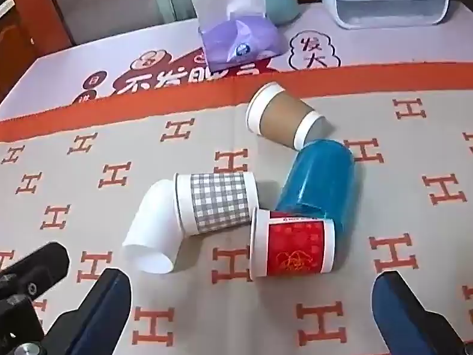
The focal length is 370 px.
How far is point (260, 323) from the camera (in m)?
0.356
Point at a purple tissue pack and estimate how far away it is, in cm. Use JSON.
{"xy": [240, 40], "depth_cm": 63.2}
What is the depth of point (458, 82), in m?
0.545
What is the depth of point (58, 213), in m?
0.499
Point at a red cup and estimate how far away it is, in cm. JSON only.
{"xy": [286, 243], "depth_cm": 34.3}
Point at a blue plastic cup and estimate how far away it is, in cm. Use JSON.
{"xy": [320, 186], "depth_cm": 38.1}
